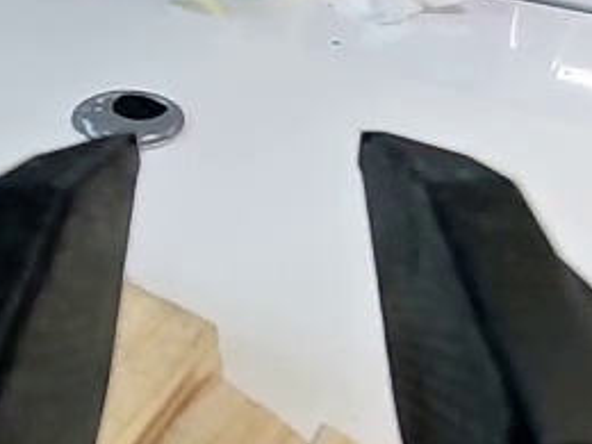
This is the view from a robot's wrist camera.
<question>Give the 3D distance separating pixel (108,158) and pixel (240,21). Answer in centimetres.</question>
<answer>42.1</answer>
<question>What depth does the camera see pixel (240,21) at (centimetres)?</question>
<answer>47.8</answer>
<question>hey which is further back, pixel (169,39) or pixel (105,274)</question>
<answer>pixel (169,39)</answer>
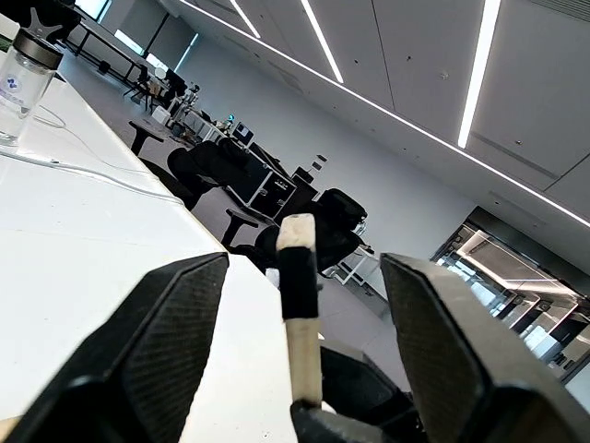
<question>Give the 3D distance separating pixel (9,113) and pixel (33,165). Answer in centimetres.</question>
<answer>9.0</answer>
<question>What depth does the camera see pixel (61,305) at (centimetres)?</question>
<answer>30.1</answer>
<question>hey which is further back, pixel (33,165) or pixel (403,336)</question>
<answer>pixel (33,165)</answer>
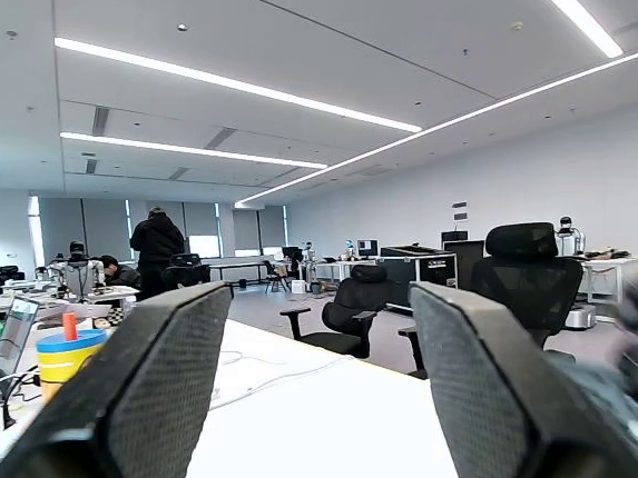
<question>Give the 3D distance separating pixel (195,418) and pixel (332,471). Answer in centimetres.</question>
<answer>45.8</answer>
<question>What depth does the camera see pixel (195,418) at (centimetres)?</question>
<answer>7.6</answer>
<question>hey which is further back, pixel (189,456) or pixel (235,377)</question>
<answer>pixel (235,377)</answer>
